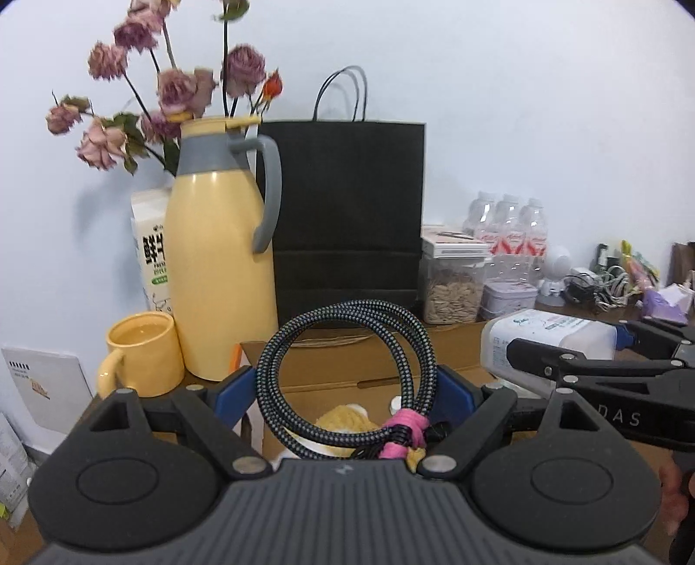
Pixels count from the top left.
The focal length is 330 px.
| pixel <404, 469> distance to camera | 5.8 cm |
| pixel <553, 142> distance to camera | 56.3 cm |
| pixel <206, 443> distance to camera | 6.5 cm |
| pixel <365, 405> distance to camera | 34.8 cm |
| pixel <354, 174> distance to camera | 46.0 cm |
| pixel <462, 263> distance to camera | 48.2 cm |
